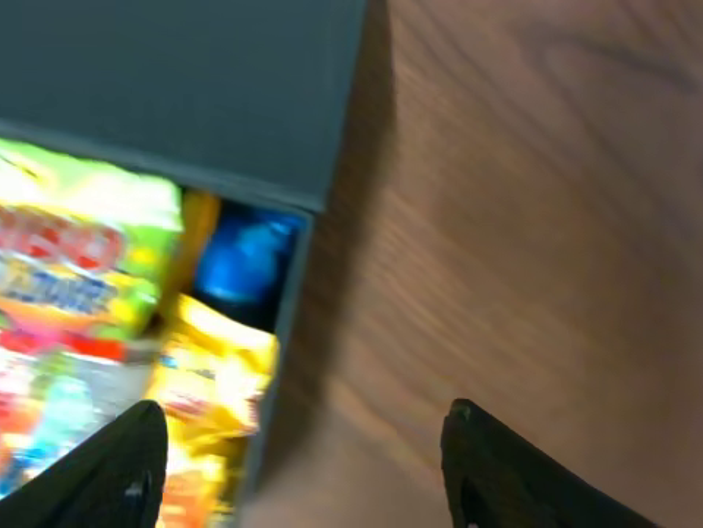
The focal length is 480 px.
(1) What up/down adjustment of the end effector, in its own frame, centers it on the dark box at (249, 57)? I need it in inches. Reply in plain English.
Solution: The up/down move of the end effector in its own frame that lines it up with the dark box at (249, 57) is 2.6 inches up.
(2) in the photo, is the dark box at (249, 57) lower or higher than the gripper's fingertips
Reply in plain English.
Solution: In the photo, the dark box at (249, 57) appears higher than the gripper's fingertips.
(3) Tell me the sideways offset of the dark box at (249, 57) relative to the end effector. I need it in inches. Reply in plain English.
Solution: Taken left-right from the claw, the dark box at (249, 57) is located 1.0 inches to the left.
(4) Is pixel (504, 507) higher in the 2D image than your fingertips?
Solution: No.
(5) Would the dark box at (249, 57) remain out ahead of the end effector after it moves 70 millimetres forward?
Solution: yes
